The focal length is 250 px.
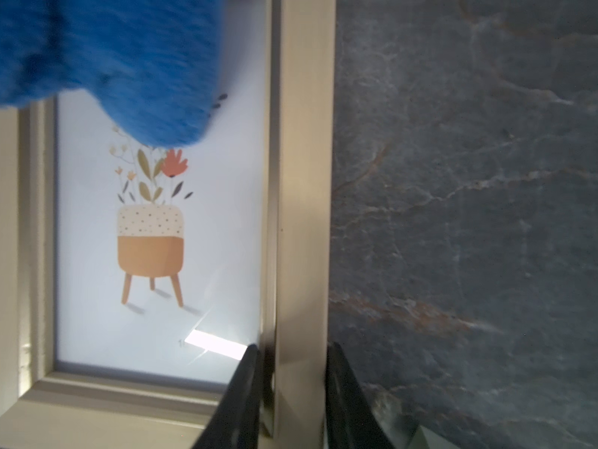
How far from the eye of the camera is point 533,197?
0.313 feet

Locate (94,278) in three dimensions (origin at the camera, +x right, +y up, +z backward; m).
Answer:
(-0.088, -0.022, -0.104)

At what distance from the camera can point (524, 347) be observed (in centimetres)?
9.7

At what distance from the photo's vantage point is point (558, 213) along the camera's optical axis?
9.5 centimetres

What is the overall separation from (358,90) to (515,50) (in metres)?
0.056

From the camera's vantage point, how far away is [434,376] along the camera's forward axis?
100 mm

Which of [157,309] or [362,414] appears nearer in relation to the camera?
[362,414]

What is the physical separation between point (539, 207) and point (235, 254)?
0.374ft

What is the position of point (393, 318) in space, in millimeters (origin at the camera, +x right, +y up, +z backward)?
(37, -34, -101)

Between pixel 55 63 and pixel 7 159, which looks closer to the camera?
pixel 55 63

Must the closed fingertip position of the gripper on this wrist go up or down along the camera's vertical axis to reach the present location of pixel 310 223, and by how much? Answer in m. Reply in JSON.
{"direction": "up", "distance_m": 0.050}

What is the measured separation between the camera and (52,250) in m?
0.105

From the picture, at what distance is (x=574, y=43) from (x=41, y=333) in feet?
0.765

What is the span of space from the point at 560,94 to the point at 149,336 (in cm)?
18.1

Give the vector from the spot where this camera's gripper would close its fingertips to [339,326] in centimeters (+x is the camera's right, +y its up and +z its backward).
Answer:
(1.6, 1.2, -0.8)

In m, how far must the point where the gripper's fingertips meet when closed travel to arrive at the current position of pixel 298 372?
0.013

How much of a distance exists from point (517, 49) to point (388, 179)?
6.2cm

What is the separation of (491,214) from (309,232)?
7.0 cm

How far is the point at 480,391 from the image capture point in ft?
0.322

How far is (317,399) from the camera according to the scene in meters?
0.084

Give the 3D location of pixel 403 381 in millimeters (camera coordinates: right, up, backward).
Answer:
(41, -57, -101)

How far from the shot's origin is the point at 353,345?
4.05 inches

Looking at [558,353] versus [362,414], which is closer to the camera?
[362,414]

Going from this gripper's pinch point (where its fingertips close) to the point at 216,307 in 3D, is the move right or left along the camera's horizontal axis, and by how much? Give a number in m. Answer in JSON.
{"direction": "left", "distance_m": 0.034}

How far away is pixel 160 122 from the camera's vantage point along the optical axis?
0.275 ft
